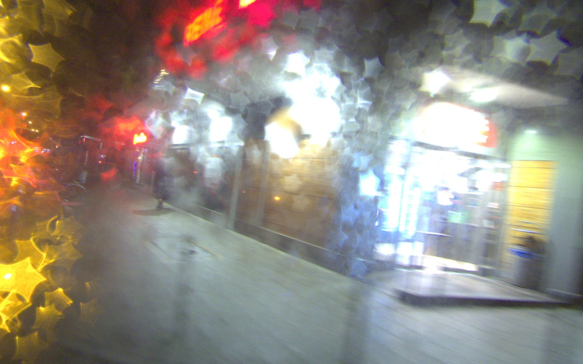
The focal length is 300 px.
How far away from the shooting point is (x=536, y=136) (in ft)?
18.9

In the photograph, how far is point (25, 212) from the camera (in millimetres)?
5184

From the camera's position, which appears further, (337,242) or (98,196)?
(98,196)

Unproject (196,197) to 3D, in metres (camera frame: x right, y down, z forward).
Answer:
(-3.37, 0.24, 10.48)

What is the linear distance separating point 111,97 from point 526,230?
27.5 metres

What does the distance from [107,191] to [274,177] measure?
11030 millimetres

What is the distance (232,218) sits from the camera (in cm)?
825

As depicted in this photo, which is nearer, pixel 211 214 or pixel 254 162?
pixel 254 162

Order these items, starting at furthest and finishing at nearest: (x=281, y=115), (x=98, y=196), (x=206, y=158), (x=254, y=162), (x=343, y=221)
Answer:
(x=98, y=196)
(x=206, y=158)
(x=254, y=162)
(x=281, y=115)
(x=343, y=221)

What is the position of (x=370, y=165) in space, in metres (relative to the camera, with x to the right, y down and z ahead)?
(1.35, -0.41, 5.19)

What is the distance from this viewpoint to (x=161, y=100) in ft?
31.9

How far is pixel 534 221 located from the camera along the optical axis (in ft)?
18.7

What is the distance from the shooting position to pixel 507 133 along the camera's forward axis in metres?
5.94

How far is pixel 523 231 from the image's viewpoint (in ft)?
18.0

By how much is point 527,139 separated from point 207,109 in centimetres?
843

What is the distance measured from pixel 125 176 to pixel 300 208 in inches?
734

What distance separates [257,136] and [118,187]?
1308cm

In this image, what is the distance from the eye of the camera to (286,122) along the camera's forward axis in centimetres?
684

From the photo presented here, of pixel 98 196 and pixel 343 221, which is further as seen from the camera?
pixel 98 196

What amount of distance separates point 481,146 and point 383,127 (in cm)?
211

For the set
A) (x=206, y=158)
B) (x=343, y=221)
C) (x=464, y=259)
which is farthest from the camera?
(x=206, y=158)

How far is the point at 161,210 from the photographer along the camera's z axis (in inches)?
409

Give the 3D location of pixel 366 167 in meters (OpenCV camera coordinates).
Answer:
(1.27, -0.37, 5.16)
